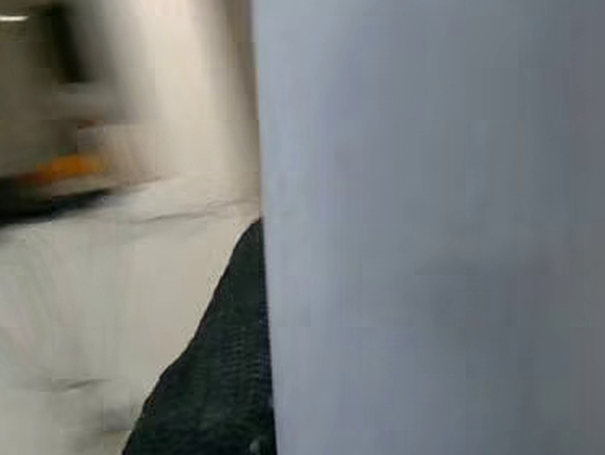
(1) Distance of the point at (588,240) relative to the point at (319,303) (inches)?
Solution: About 1 inch
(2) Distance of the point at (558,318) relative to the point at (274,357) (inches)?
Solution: About 1 inch
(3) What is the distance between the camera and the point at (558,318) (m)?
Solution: About 0.05 meters
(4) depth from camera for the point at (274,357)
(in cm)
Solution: About 6 centimeters
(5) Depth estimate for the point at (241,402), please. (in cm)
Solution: About 7 centimeters
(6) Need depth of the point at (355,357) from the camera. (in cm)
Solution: About 6 centimeters
